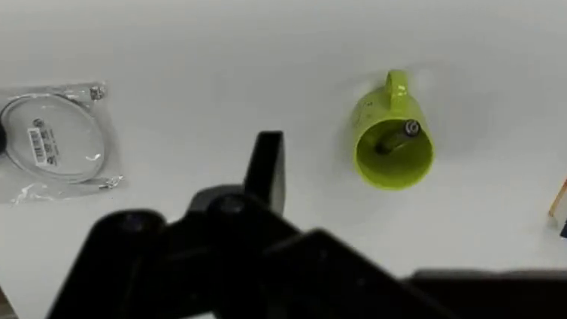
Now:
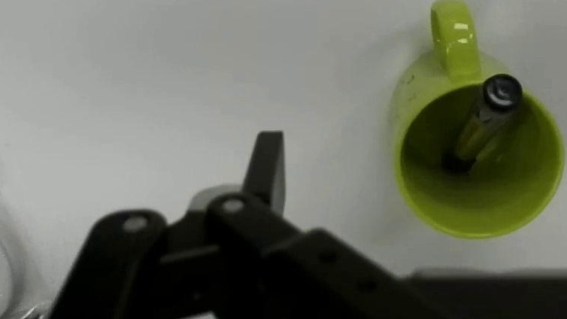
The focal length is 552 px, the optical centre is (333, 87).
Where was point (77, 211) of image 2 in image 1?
[153, 130]
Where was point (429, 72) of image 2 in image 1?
[380, 105]
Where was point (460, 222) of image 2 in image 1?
[378, 180]
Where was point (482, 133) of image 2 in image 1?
[399, 140]
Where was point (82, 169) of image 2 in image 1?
[165, 105]
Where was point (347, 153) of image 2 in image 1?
[324, 130]
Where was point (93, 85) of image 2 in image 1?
[186, 59]
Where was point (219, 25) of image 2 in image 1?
[271, 45]
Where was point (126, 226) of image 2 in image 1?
on the gripper
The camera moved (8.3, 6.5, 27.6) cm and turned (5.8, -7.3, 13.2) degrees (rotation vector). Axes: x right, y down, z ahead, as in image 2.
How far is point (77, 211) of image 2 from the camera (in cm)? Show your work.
Match in image 1: (153, 130)
Lens distortion: small
Without the rotation = (153, 130) rotated by (-5.8, 7.3, -13.2) degrees = (246, 216)
Shift in x = 246 − 77 = 169 px
Pixels from centre = 246 − 333 = -87 px
Depth = (focal length × move right − pixels from centre × move ahead) ÷ shift = (552 × 8.3 − (-87) × 27.6) ÷ 169 = (4581.6 − (-2401.2)) ÷ 169 = 6982.8 ÷ 169 = 41.3 cm
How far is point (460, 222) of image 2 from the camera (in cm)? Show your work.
Match in image 1: (378, 180)
Lens distortion: small
Without the rotation = (378, 180) rotated by (-5.8, 7.3, -13.2) degrees = (479, 219)
Shift in x = 479 − 460 = 19 px
Pixels from centre = 479 − 333 = 146 px
Depth = (focal length × move right − pixels from centre × move ahead) ÷ shift = (552 × 8.3 − 146 × 27.6) ÷ 19 = (4581.6 − 4029.6) ÷ 19 = 552 ÷ 19 = 29.1 cm
